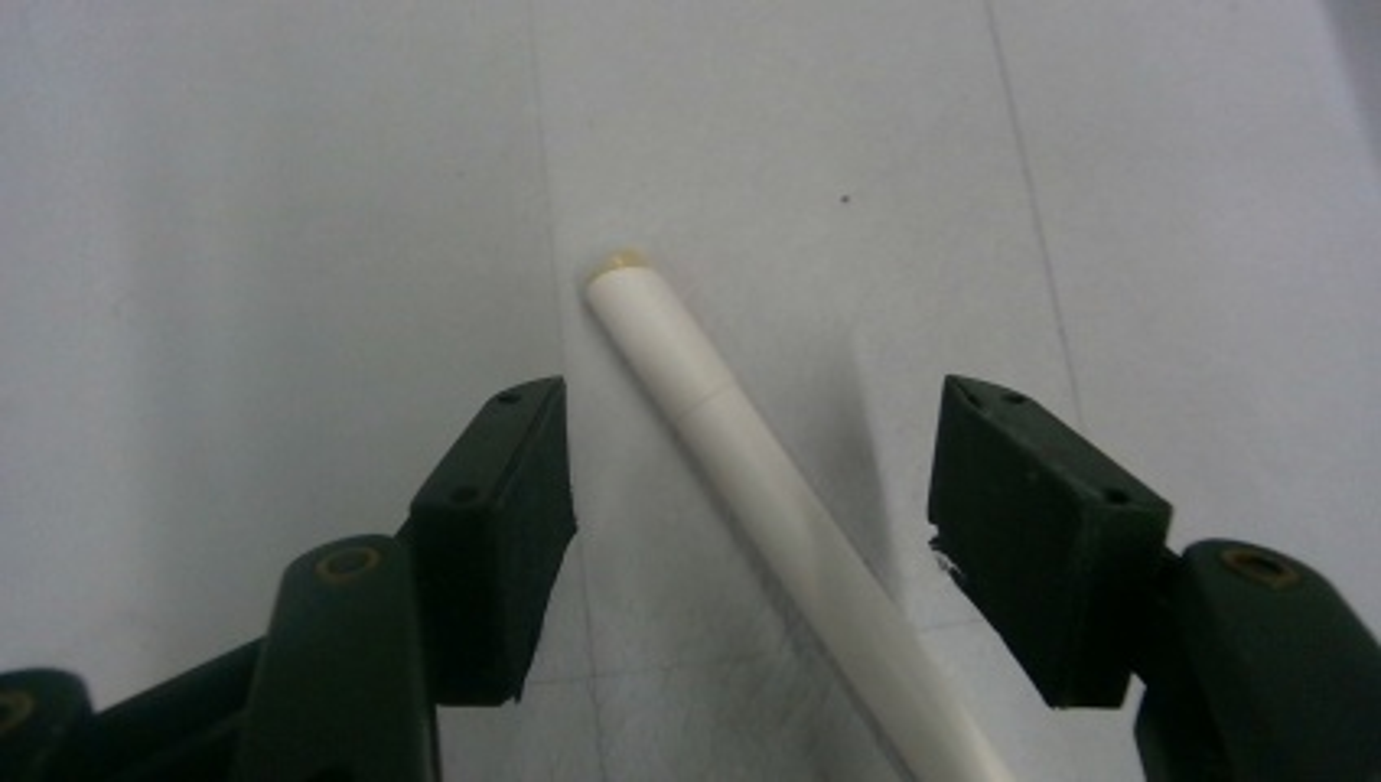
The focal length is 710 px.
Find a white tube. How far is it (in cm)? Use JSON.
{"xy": [861, 627], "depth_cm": 11.0}
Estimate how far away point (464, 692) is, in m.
0.069
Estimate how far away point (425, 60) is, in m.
0.132
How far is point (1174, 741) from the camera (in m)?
0.063
